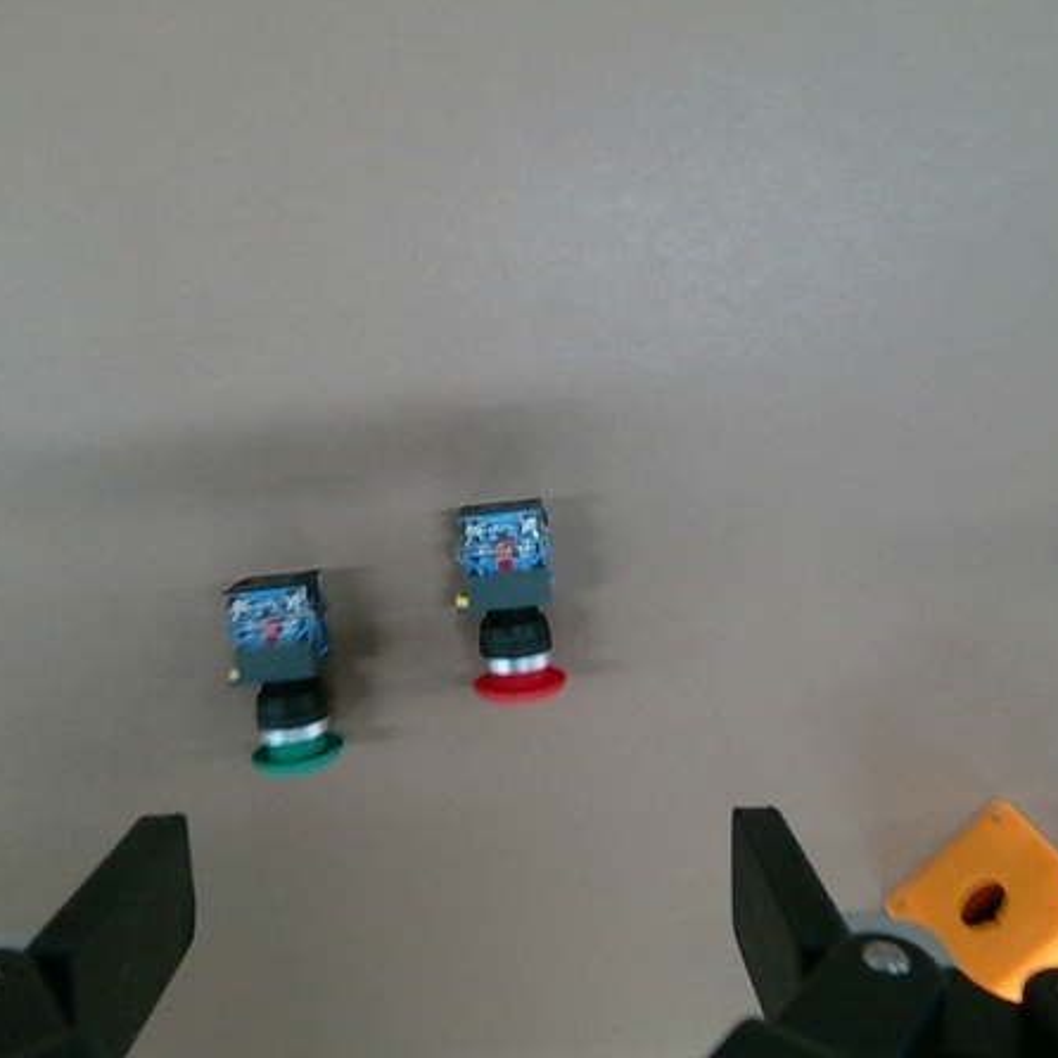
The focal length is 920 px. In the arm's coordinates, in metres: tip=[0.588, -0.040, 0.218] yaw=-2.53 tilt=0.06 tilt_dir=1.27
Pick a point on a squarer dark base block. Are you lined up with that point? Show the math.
Squarer dark base block: pixel (506, 546)
Where the gripper would land: (513, 566)
Error right in the image ≈ -0.002 m
Error up in the image ≈ 0.008 m
Image right, in the arm's axes = (cos(yaw), sin(yaw)) = (cos(-2.53), sin(-2.53)) = (-0.819, -0.574)
Image up, in the arm's axes = (-sin(yaw), cos(yaw)) = (0.574, -0.819)
Move = error right × image right + error up × image up = -0.002 × (-0.819, -0.574) + 0.008 × (0.574, -0.819) = (0.006, -0.005) m
Target = tip + move = (0.588, -0.040) + (0.006, -0.005) = (0.594, -0.045) m
Length of the move = √(0.006² + (-0.005)²) = 0.008 m
Lined up (within 0.02 m)? 0.008 < 0.02, so yes
